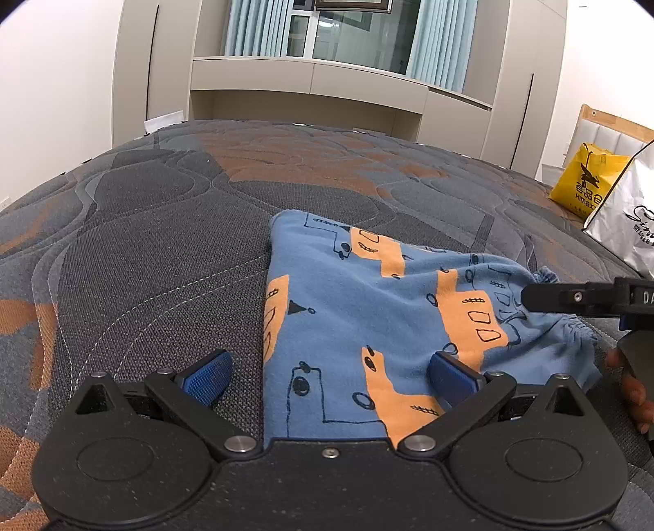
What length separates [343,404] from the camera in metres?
0.11

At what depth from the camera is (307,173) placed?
493 mm

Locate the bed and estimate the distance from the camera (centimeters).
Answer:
(164, 213), 29.5 centimeters

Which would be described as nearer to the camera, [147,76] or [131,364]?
[131,364]

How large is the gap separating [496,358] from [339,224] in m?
0.14

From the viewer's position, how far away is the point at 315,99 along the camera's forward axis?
1839mm

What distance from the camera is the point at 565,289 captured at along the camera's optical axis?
0.435ft

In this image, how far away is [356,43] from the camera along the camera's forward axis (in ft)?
6.63

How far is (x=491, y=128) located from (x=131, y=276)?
6.862ft

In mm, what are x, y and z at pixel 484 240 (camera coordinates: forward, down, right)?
(366, -36, 207)

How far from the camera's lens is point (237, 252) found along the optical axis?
246 millimetres

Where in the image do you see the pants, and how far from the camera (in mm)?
(368, 311), 150 mm

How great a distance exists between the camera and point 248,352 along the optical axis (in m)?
0.16

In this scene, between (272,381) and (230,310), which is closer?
(272,381)

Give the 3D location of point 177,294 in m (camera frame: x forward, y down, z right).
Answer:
(0.189, 0.018, -0.101)

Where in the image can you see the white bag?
(630, 229)

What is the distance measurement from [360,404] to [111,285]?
0.19 meters

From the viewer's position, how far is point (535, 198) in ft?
2.64

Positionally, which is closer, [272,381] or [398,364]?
[272,381]

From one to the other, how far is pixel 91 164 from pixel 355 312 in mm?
637

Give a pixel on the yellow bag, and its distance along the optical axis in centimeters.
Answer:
[581,184], 69.4 centimeters
